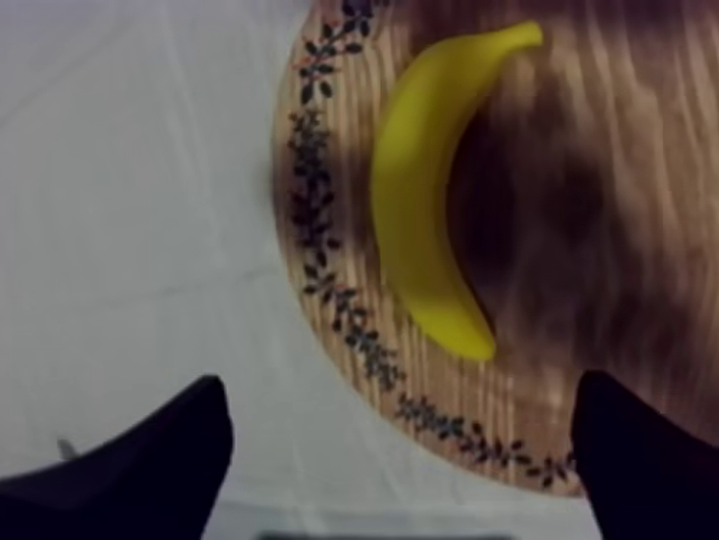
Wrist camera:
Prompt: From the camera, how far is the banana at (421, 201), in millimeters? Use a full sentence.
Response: The banana at (421, 201) appears at a camera distance of 222 mm.

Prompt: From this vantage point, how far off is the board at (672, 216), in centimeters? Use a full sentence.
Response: The camera is separated from the board at (672, 216) by 21.0 cm.

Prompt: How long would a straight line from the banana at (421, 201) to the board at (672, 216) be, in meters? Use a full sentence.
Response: The distance from the banana at (421, 201) to the board at (672, 216) is 0.109 m.

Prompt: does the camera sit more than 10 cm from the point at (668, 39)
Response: yes

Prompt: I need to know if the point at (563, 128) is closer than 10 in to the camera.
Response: yes

